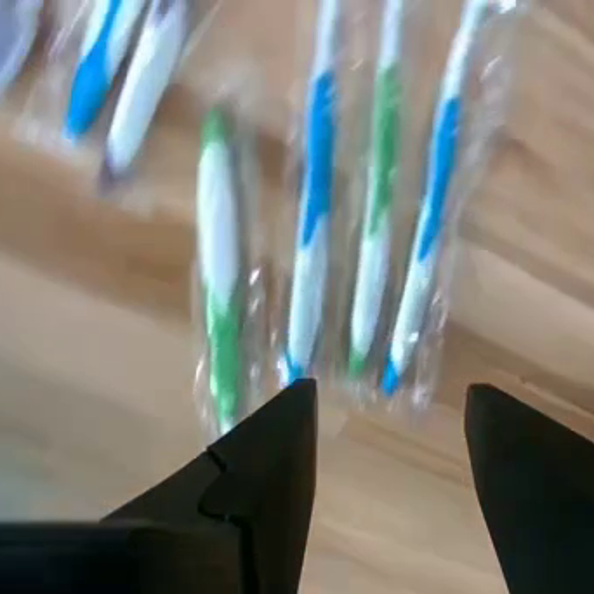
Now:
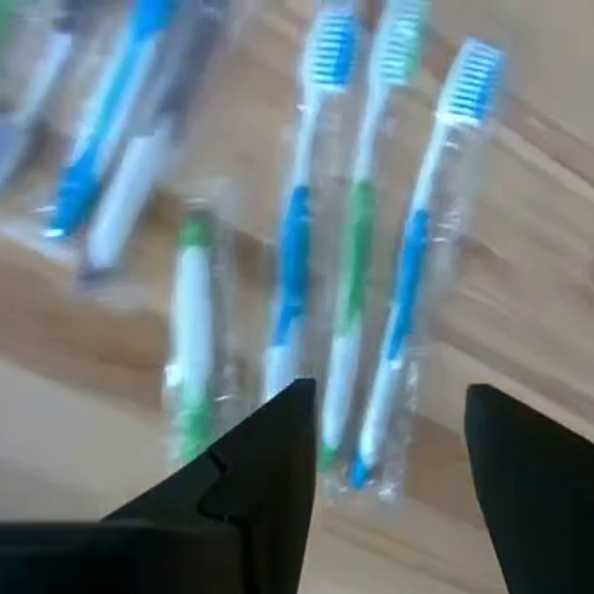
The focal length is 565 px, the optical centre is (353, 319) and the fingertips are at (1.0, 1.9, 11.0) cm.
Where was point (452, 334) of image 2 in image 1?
[483, 233]
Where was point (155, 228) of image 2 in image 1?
[174, 125]
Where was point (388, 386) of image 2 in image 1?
[418, 290]
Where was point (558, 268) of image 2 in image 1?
out of view
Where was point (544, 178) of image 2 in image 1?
[584, 64]
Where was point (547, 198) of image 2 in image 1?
[588, 87]
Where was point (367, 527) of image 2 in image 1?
[397, 434]
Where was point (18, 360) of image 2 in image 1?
[41, 269]
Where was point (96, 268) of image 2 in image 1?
[114, 171]
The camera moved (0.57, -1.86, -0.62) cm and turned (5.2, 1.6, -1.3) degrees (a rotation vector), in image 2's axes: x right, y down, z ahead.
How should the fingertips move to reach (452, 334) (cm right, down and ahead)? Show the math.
Match in image 1: (483, 233)
Lens distortion: small
With the camera's turn undone = (483, 233) rotated by (-5.2, -1.6, 1.3) degrees = (467, 288)
Shift in y = 288 - 334 = -46 px
Pixels from centre = 288 - 319 = -31 px
Depth = (focal length * move down - pixels from centre * move ahead) / shift = (565 * (-1.86) - (-31) * (-0.62)) / (-46) = (-1050.9 - 19.22) / (-46) = -1070.12 / (-46) = 23.3 cm
Right of the camera = (x - centre x) * depth / focal length = (452 - 353) * 23.3 / 565 = 4.1 cm
Down from the camera = (y - centre y) * depth / focal length = (334 - 319) * 23.3 / 565 = 0.6 cm
From the fingertips = (right, down, depth) - fingertips = (4.1, 0.6, 23.3) - (1.0, 1.9, 11.0) = (3.1, -1.3, 12.3) cm
Would the fingertips close on that exact spot? no
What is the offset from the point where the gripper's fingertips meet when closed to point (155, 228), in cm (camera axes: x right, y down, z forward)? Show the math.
Match in image 1: (174, 125)
Lens distortion: small
With the camera's turn undone = (174, 125) rotated by (-5.2, -1.6, 1.3) degrees = (165, 175)
Shift in y = 175 - 228 = -53 px
Pixels from centre = 175 - 319 = -144 px
Depth = (focal length * move down - pixels from centre * move ahead) / shift = (565 * (-1.86) - (-144) * (-0.62)) / (-53) = (-1050.9 - 89.28) / (-53) = -1140.18 / (-53) = 21.5 cm
Right of the camera = (x - centre x) * depth / focal length = (155 - 353) * 21.5 / 565 = -7.5 cm
Down from the camera = (y - centre y) * depth / focal length = (228 - 319) * 21.5 / 565 = -3.5 cm
From the fingertips = (right, down, depth) - fingertips = (-7.5, -3.5, 21.5) - (1.0, 1.9, 11.0) = (-8.5, -5.4, 10.5) cm
Would the fingertips close on that exact spot? no
